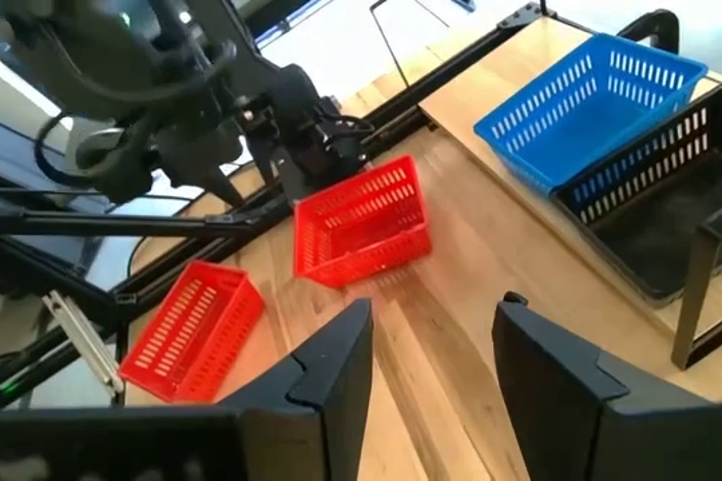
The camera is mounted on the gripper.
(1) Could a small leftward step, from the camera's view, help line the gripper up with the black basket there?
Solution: No.
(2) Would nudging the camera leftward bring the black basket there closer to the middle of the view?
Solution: No.
